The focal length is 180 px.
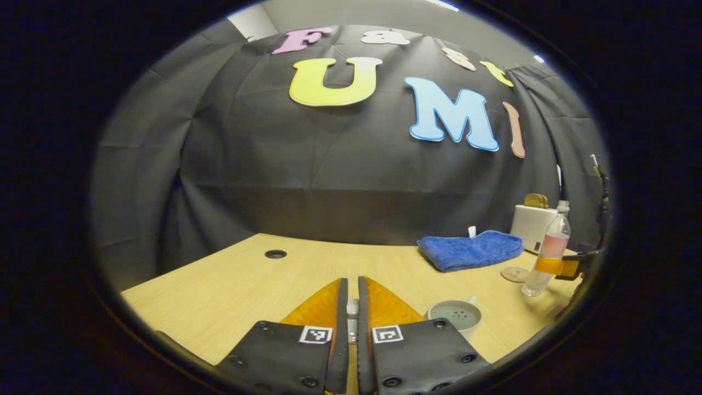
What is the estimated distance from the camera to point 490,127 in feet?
1.520

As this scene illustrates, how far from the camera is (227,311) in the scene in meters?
0.150

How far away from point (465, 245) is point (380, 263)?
26.6cm

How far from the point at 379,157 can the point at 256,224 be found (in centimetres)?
48.0

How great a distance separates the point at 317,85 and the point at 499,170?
2.503 feet

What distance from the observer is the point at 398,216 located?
0.522m

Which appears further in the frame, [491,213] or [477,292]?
[491,213]

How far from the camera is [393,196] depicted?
51.4cm

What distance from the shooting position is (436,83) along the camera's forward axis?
1.548ft

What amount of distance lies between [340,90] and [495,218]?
0.777m

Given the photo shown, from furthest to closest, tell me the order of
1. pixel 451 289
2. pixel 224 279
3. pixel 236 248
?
1. pixel 236 248
2. pixel 451 289
3. pixel 224 279

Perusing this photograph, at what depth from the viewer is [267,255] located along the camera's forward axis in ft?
1.223

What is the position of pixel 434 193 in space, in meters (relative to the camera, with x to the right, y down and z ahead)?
(0.262, -0.030, 0.510)

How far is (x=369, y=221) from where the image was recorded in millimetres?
527

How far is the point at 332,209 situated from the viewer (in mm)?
526

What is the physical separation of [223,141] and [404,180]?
661 millimetres

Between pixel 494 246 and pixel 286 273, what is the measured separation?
579mm

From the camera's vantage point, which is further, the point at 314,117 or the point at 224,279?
the point at 314,117

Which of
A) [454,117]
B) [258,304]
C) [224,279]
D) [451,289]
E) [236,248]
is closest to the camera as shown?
[258,304]

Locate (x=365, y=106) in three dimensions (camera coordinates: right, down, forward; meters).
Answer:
(0.046, -0.359, 0.496)

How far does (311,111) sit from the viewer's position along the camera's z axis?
49.8 centimetres

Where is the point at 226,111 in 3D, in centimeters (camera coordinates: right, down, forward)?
(-50.3, -41.4, 47.8)
